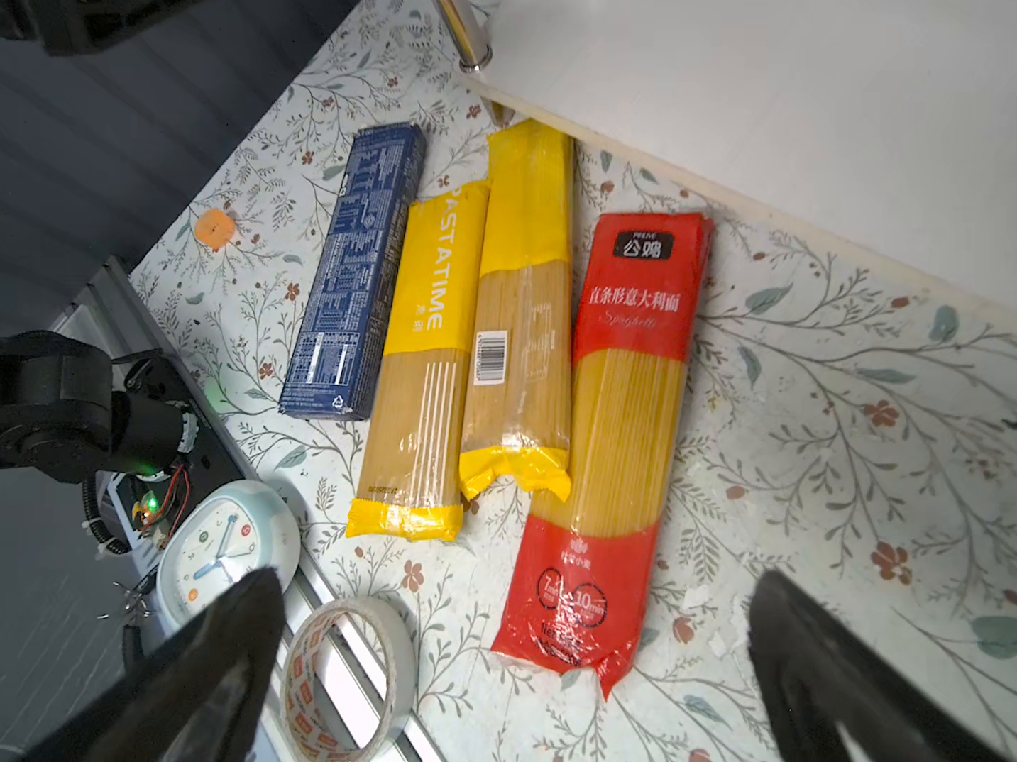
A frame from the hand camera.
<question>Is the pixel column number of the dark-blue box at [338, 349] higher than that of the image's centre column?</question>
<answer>no</answer>
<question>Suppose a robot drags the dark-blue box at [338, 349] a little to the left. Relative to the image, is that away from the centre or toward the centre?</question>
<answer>away from the centre</answer>
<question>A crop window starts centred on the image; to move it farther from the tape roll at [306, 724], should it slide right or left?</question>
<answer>right</answer>
